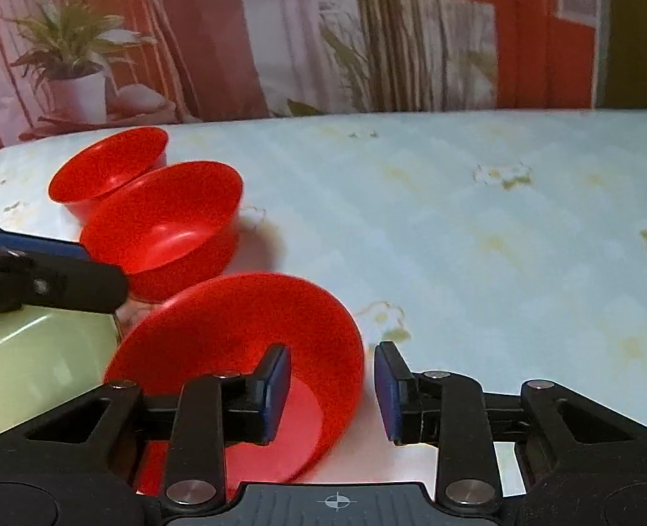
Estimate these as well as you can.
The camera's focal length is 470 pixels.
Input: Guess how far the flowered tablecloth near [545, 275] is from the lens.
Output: approx. 10.0 inches
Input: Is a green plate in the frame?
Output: yes
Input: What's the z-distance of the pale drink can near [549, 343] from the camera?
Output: not visible
